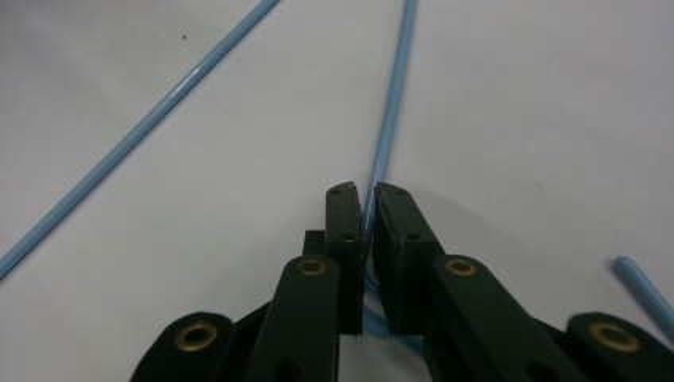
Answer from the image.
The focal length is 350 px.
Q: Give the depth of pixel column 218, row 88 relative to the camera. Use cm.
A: Estimated at 13.8 centimeters.
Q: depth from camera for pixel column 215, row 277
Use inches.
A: 4.3 inches.
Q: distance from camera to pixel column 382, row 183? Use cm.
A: I'd say 9.2 centimeters.
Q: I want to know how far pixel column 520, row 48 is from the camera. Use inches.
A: The camera is 5.0 inches from pixel column 520, row 48.
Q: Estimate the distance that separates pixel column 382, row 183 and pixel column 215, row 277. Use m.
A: The distance is about 0.062 meters.
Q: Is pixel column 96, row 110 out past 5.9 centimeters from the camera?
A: yes
